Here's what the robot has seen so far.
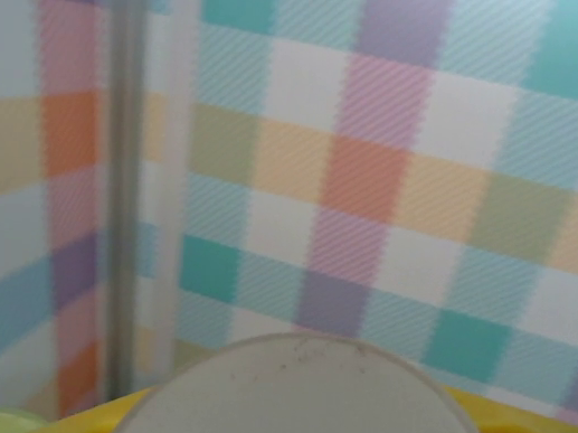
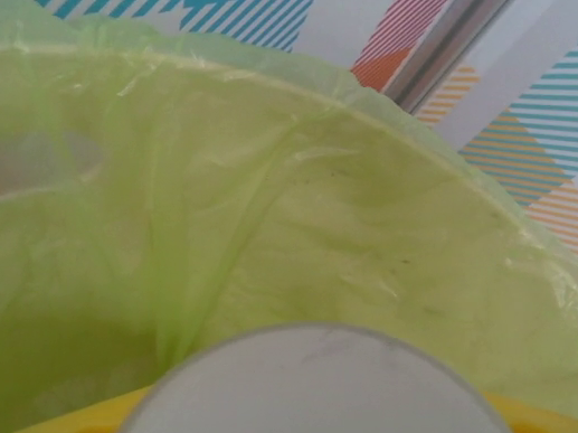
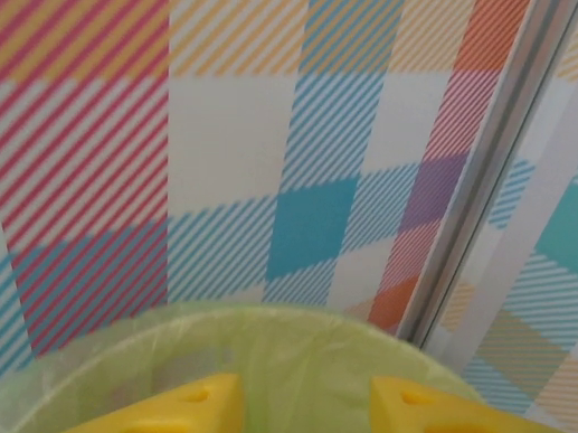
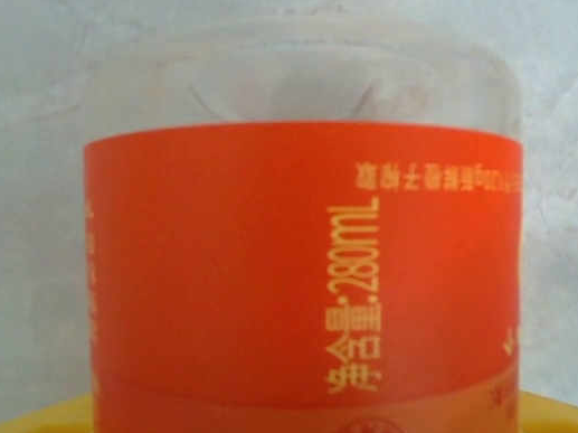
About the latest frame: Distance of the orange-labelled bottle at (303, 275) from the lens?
1.9 inches or so.
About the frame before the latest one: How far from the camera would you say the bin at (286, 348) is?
That's 11.3 inches.
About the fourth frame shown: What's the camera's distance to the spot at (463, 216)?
2.0 inches or so.
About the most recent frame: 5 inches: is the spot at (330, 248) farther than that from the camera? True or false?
False
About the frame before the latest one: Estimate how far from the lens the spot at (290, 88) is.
The spot at (290, 88) sits about 11.2 inches away.
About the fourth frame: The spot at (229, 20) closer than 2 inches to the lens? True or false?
False
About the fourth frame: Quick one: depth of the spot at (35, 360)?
Close to 3.7 inches.
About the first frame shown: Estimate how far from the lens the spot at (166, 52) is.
It's roughly 20.6 inches from the lens.
